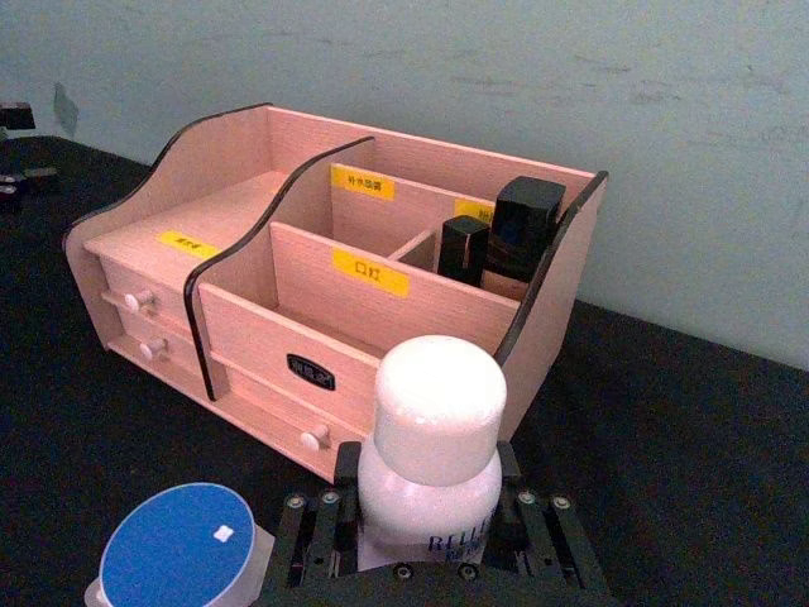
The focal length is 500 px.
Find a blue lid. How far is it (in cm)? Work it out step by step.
Pixel: (181, 546)
Endpoints: (108, 545), (252, 545)
Size in the image = 252 − 108 = 144 px
Actual size ≈ 5.3 cm
Distance from the camera = focal length × actual size ÷ size in the image = 500 × 5.3 ÷ 144 = 18.4 cm
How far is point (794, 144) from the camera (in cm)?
31.8
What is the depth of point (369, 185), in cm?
32.1
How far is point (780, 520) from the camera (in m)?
0.260
